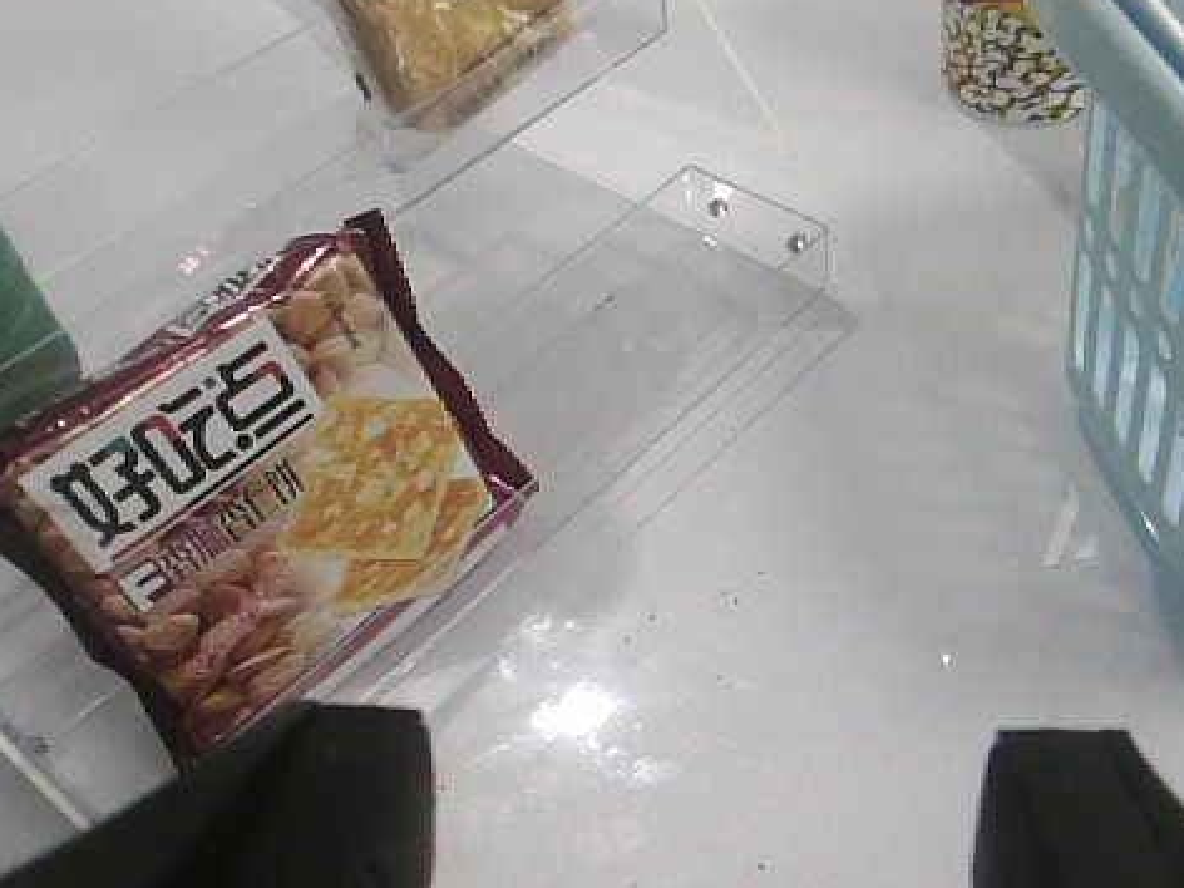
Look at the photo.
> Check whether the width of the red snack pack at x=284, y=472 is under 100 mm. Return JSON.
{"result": false}
